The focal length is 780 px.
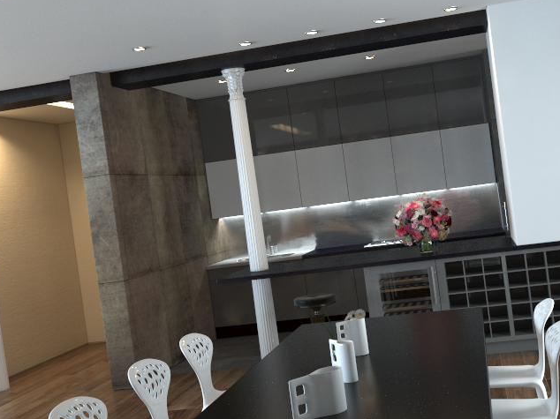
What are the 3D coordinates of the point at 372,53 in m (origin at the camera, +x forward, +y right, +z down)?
(8.20, 0.97, -1.64)

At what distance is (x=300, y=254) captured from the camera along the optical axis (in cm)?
950

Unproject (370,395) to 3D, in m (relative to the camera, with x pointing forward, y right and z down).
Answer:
(3.18, 0.37, 0.76)

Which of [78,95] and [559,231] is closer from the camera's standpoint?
[559,231]

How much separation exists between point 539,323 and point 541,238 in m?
2.57

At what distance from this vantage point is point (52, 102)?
8.28 meters

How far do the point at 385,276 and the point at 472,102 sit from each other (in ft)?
10.7

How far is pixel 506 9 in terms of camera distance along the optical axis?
6.53m

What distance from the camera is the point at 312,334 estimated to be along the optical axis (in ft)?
15.8

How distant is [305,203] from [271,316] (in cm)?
247

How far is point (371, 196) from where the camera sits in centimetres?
954

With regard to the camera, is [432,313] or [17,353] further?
[17,353]

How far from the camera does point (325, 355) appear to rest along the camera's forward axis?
4.11 metres

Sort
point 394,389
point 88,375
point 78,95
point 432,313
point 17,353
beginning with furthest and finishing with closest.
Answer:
point 17,353 → point 88,375 → point 78,95 → point 432,313 → point 394,389

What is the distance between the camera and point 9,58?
6.47 m

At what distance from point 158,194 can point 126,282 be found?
133 centimetres

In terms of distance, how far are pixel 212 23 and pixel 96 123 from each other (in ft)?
6.30

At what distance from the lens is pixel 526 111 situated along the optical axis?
6521mm

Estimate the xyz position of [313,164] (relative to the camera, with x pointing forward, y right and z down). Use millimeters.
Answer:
(9702, 413, -558)

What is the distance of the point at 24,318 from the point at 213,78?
3.64 metres

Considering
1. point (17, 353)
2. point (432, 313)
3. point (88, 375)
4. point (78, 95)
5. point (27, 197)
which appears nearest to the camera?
point (432, 313)

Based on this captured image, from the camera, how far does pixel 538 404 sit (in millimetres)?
3707
